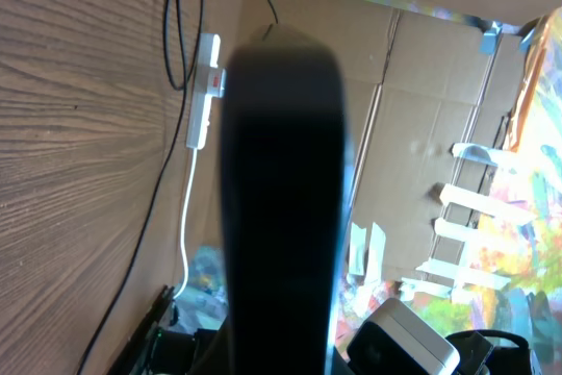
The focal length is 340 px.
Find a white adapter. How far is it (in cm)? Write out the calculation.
Position in the image: (209, 74)
Edges: (200, 149), (215, 35)
Apparent span = √((215 − 200)² + (149 − 35)²) = 115 px
Physical span ≈ 20.4 cm
Distance from the camera = focal length × physical span ÷ apparent span = 340 × 20.4 ÷ 115 = 60.3 cm
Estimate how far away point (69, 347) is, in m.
0.32
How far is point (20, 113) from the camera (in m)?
0.20
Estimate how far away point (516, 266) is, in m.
1.17
